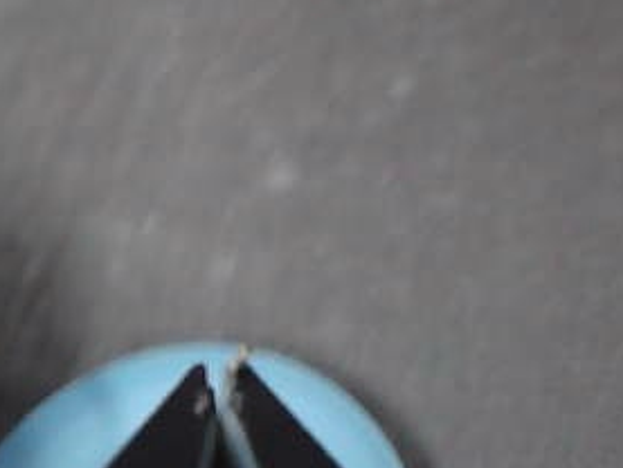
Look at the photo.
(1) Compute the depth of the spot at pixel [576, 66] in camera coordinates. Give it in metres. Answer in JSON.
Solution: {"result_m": 0.544}
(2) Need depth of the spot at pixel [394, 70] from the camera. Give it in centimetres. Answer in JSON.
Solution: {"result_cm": 57.5}
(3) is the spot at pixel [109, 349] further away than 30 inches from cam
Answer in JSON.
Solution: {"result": false}
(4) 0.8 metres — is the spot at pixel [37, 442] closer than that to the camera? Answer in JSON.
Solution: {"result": true}
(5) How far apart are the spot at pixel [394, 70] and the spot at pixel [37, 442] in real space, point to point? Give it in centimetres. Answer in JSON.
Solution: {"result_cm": 28.2}
